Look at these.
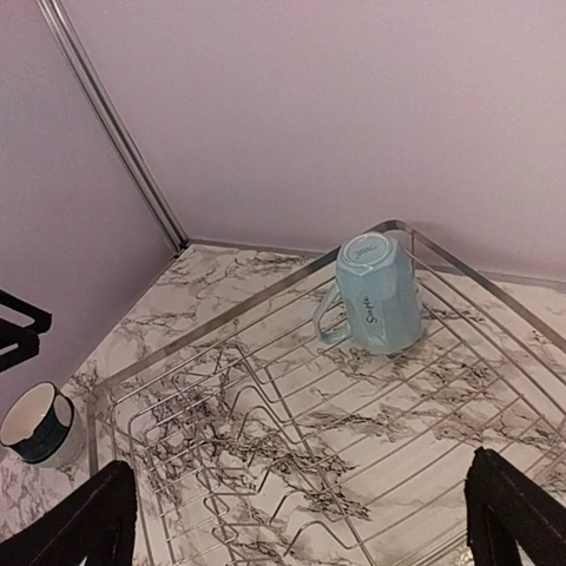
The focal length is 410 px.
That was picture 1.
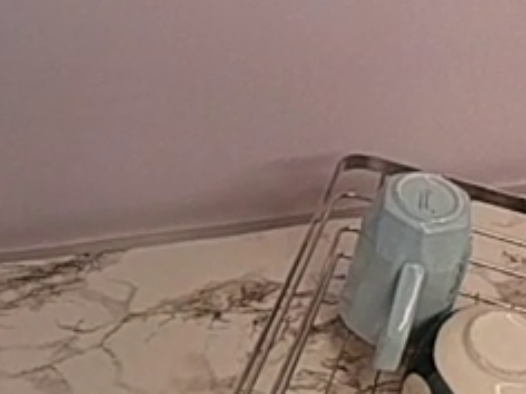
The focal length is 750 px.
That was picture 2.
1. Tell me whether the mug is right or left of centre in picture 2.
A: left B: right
B
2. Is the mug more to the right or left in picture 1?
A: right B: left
A
